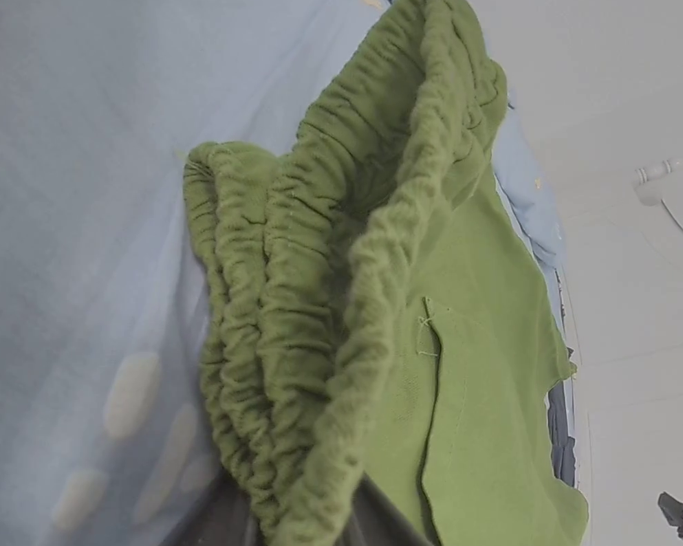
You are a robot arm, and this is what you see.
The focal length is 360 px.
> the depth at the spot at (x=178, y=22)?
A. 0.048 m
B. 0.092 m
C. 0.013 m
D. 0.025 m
B
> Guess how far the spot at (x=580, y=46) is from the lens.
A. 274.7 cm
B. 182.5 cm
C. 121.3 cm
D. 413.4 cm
C
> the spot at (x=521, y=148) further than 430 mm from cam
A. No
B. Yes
B
